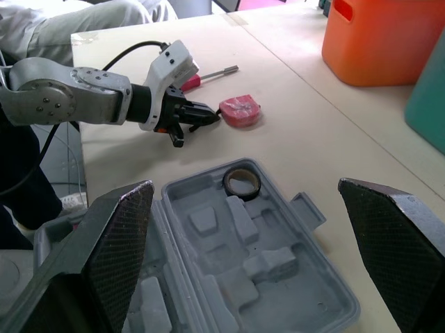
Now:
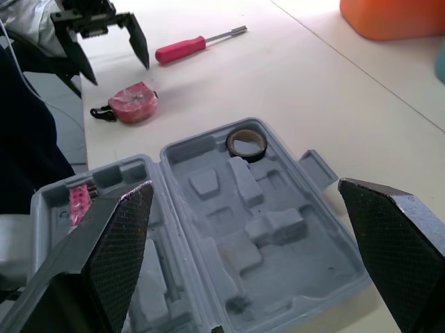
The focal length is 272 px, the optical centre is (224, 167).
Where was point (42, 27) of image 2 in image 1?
[31, 48]
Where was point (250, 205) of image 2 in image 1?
[246, 242]
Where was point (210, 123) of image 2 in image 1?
[206, 160]
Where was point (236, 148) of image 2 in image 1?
[232, 187]
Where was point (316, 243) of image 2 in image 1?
[307, 280]
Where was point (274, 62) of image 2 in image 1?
[264, 102]
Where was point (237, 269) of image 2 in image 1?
[236, 306]
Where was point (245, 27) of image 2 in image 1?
[236, 66]
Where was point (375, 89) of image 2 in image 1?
[354, 132]
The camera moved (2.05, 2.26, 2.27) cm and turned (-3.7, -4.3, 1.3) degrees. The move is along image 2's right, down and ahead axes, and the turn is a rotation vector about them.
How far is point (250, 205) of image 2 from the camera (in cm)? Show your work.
Match in image 1: (246, 242)
Lens distortion: small
Without the rotation = (246, 242) rotated by (3.7, 4.3, -1.3) degrees = (268, 223)
Shift in x = 268 - 250 = 18 px
Pixels from centre = 268 - 224 = 44 px
Depth = (focal length * move right - pixels from centre * move ahead) / shift = (272 * 2.05 - 44 * 2.27) / 18 = (557.6 - 99.88) / 18 = 457.72 / 18 = 25.4 cm
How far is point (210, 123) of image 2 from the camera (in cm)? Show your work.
Match in image 1: (206, 160)
Lens distortion: small
Without the rotation = (206, 160) rotated by (3.7, 4.3, -1.3) degrees = (226, 143)
Shift in y = 143 - 123 = 20 px
Pixels from centre = 143 - 167 = -24 px
Depth = (focal length * move down - pixels from centre * move ahead) / shift = (272 * 2.26 - (-24) * 2.27) / 20 = (614.72 - (-54.48)) / 20 = 669.2 / 20 = 33.5 cm
